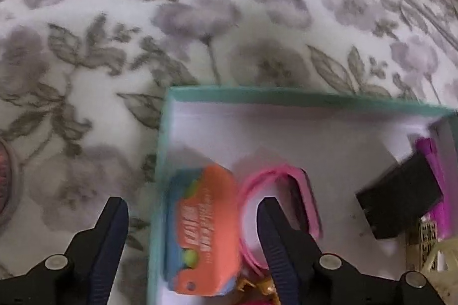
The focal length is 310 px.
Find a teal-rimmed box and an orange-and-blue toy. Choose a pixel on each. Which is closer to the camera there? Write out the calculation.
Teal-rimmed box: pixel (290, 97), depth ≈ 18.4 cm
Orange-and-blue toy: pixel (201, 231), depth ≈ 14.8 cm
Depths: 14.8 < 18.4
Closer: orange-and-blue toy
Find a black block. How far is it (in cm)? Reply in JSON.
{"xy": [397, 202], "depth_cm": 15.1}
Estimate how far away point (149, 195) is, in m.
0.18
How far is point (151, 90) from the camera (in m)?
0.21
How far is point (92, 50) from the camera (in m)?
0.22
